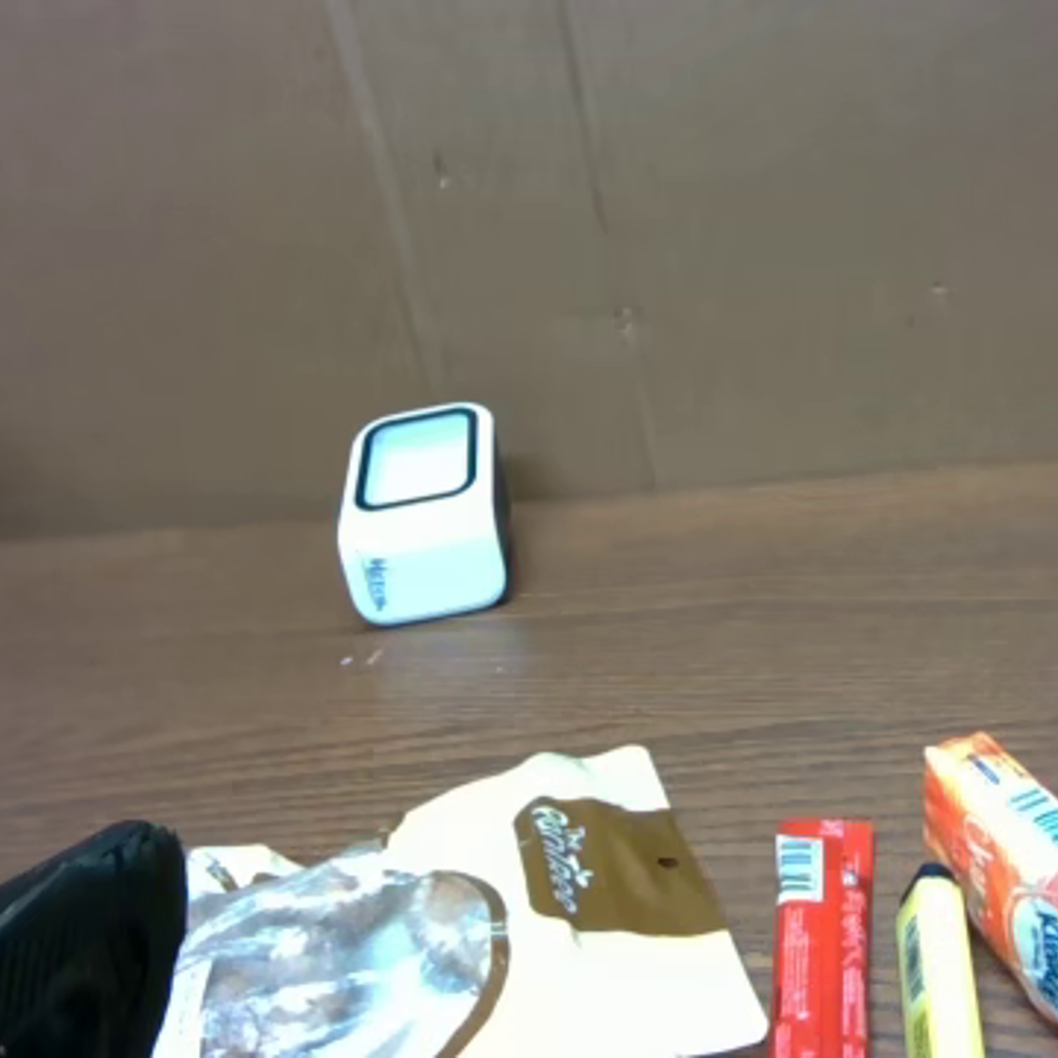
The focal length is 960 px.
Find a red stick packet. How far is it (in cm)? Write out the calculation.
Position in the image: (821, 850)
Opposite edges: (778, 938), (869, 939)
Size in the image = √((869 - 778)² + (939 - 938)²) = 91 px
True size ≈ 2.8 cm
Depth = focal length · true size / size in the image = 960 · 2.8 / 91 = 29.5 cm
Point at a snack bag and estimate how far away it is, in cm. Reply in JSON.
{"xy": [1024, 853], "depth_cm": 26.0}
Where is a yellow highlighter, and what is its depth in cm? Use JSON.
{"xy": [933, 924], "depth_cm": 27.6}
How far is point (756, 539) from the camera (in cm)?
56.3
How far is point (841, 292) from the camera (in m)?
0.570
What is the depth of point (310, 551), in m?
0.672
